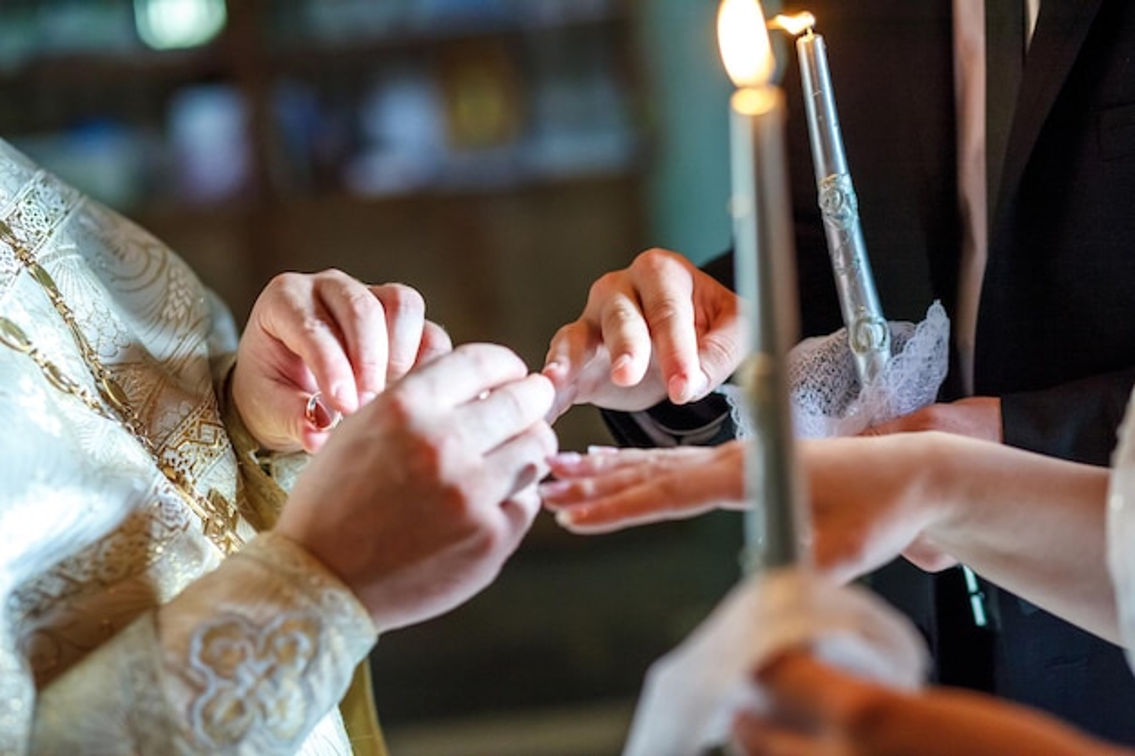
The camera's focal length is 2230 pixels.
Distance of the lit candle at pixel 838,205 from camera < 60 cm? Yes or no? no
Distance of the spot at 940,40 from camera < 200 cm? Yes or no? yes
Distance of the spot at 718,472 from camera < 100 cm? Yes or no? yes
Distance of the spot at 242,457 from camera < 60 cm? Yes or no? no
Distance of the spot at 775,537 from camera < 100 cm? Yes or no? yes
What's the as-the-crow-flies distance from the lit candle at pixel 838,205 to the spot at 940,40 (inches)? My estimate is 10.8 in.
